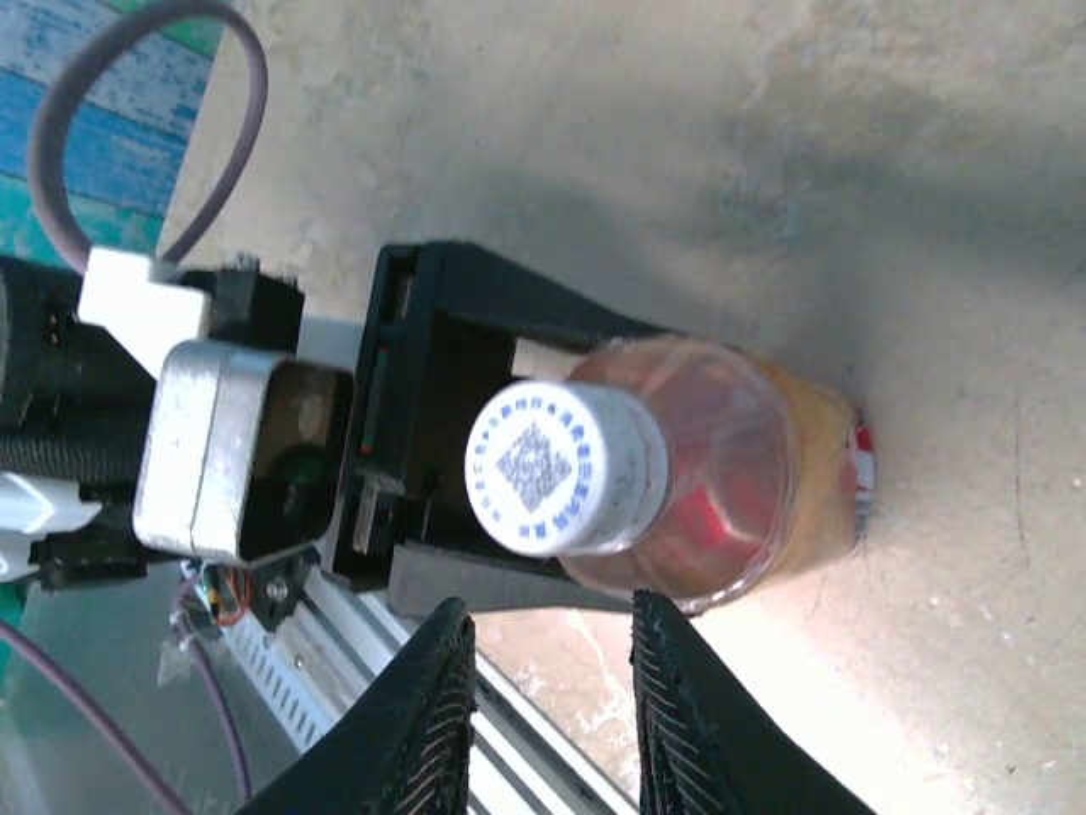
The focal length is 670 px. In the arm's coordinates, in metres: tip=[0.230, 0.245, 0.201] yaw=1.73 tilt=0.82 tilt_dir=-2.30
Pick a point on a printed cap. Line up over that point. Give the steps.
Printed cap: pixel (552, 467)
Spot straight below the gripper: (698, 583)
Gap right in the picture ≈ -0.006 m
Gap up in the picture ≈ 0.024 m
Picture right, in the arm's axes = (cos(yaw), sin(yaw)) = (cos(1.73), sin(1.73)) = (-0.159, 0.987)
Picture up, in the arm's axes = (-sin(yaw), cos(yaw)) = (-0.987, -0.159)
Move = gap right · picture right + gap up · picture up = -0.006 · (-0.159, 0.987) + 0.024 · (-0.987, -0.159) = (-0.023, -0.010) m
Goal = tip + move = (0.230, 0.245) + (-0.023, -0.010) = (0.207, 0.235) m
Distance to move = √((-0.023)² + (-0.010)²) = 0.025 m
Lined up already (within 0.02 m)? 0.025 ≥ 0.02, so no
